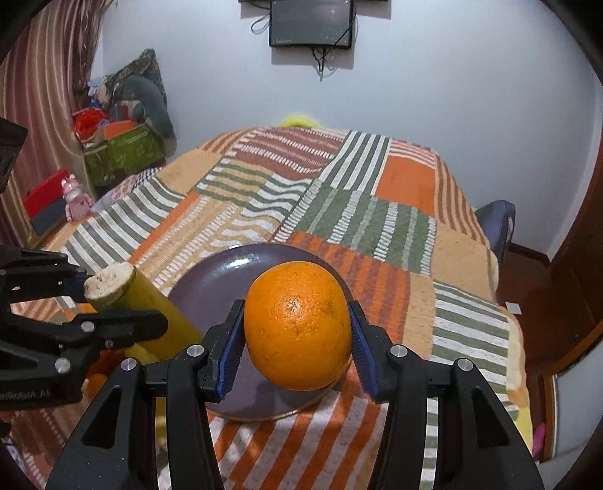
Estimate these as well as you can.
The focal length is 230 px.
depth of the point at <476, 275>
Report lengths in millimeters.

275 millimeters.

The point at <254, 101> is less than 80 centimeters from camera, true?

Nope.

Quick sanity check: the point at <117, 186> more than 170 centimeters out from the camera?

Nope.

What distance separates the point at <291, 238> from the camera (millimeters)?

309 millimeters.

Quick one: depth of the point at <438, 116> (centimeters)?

86.1 centimeters.

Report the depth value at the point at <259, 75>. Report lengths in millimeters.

962 millimeters.

